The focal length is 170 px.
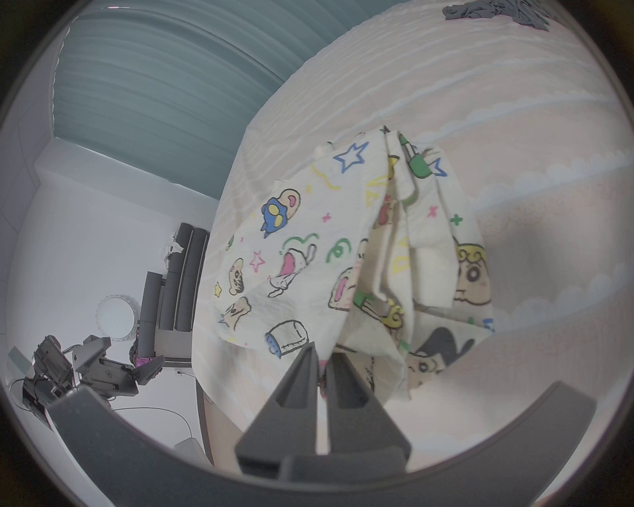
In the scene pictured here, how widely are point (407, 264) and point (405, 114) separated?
173 mm

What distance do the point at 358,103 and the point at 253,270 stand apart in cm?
27.8

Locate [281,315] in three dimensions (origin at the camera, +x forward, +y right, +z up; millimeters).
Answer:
(116, -24, -44)

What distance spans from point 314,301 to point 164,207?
90.19 inches

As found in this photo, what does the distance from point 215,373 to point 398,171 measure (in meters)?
0.452

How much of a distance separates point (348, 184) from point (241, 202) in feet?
1.244

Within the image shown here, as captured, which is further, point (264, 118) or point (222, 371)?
point (264, 118)

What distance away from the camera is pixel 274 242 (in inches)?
6.27

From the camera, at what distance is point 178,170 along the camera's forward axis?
146.6cm

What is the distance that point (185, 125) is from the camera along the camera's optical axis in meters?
1.068

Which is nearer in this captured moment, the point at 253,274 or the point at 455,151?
the point at 455,151

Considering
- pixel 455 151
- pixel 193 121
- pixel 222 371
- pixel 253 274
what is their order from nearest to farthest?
pixel 455 151
pixel 253 274
pixel 222 371
pixel 193 121

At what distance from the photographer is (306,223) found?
0.136 metres

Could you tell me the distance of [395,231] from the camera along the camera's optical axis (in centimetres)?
9.5

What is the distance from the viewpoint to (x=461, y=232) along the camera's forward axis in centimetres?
8.5

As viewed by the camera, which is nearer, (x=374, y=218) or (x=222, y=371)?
(x=374, y=218)

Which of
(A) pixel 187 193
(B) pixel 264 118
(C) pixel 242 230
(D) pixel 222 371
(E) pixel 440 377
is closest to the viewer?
(E) pixel 440 377

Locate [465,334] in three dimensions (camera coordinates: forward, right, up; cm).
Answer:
(6.5, 7.7, -4.2)

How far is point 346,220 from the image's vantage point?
11.0 centimetres

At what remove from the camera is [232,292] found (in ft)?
0.656

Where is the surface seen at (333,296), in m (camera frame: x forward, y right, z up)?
(0.092, 0.009, -0.024)

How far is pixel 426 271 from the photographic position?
0.088 m

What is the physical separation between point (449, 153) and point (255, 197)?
338 mm
